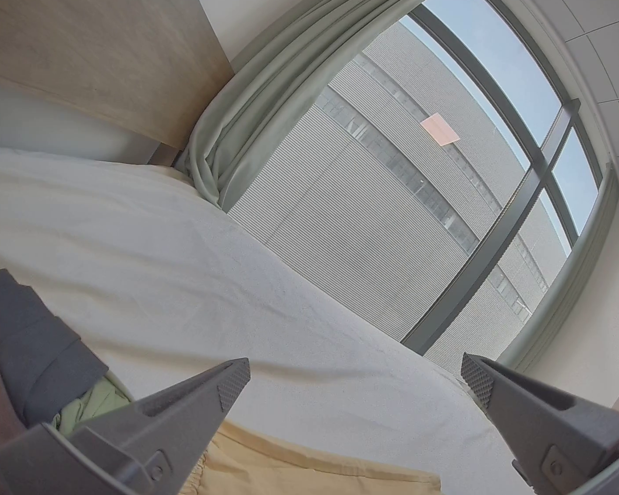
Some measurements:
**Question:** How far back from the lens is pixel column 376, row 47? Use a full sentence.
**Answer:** In camera coordinates, pixel column 376, row 47 has a depth of 93.1 cm.

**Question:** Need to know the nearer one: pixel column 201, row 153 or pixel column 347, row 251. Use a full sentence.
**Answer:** From the camera's viewpoint, the closer of pixel column 201, row 153 and pixel column 347, row 251 is pixel column 201, row 153.

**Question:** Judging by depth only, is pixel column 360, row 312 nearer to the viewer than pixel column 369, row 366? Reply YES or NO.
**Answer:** NO.

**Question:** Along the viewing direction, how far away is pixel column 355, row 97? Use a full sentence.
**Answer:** The distance between the lens and pixel column 355, row 97 is 99.1 cm.

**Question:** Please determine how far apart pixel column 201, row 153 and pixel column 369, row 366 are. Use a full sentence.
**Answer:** Going straight from pixel column 201, row 153 to pixel column 369, row 366 covers 95.9 cm.

